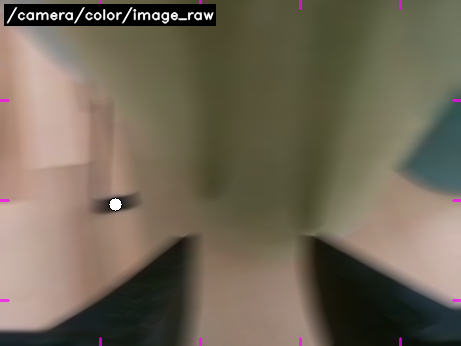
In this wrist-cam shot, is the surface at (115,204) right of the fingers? no
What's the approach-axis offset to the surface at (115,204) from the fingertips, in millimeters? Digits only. 176
